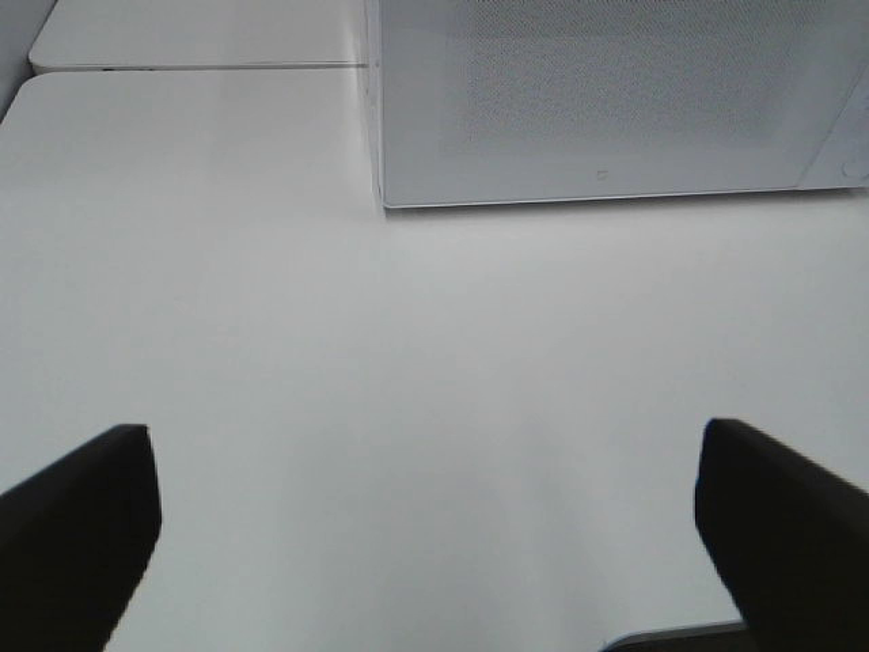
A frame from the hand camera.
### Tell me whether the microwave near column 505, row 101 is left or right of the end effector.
right

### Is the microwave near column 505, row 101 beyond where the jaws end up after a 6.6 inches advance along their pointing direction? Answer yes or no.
Yes.

